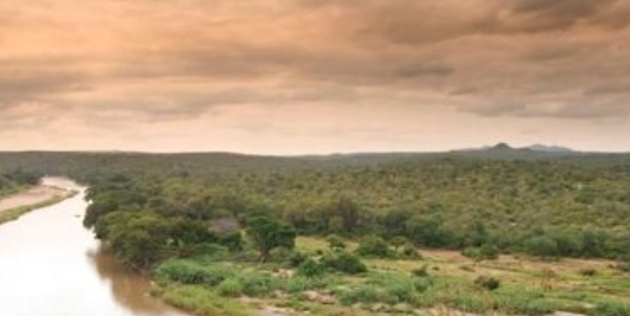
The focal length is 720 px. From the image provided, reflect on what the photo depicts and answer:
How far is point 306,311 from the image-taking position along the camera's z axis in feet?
148

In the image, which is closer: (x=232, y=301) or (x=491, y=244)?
(x=232, y=301)

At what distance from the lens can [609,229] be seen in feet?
267

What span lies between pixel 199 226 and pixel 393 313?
28078 millimetres

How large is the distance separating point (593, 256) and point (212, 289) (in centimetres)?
3949

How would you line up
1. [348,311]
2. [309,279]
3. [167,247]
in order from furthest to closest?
[167,247] → [309,279] → [348,311]

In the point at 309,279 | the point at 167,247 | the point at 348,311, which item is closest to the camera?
the point at 348,311

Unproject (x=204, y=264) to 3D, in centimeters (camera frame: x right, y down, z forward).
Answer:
(-909, 874, 5804)

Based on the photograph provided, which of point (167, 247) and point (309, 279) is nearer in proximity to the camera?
point (309, 279)

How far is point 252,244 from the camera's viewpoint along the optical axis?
67.7 m

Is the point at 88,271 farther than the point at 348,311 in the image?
Yes

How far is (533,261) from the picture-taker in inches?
2694

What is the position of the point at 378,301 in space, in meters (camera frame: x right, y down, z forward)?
(4.10, 9.42, 47.38)

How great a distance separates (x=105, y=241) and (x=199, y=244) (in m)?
14.5

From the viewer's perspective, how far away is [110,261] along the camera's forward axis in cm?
6611

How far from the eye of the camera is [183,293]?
49.3 metres

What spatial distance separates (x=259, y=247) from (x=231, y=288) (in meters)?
14.6

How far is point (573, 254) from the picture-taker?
7129 centimetres

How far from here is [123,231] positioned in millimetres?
62336

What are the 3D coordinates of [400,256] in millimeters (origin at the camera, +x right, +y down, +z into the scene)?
(7873, 9232, 68051)

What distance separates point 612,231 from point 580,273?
2134 centimetres

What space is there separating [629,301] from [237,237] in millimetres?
33545

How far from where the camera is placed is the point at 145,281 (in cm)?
5679
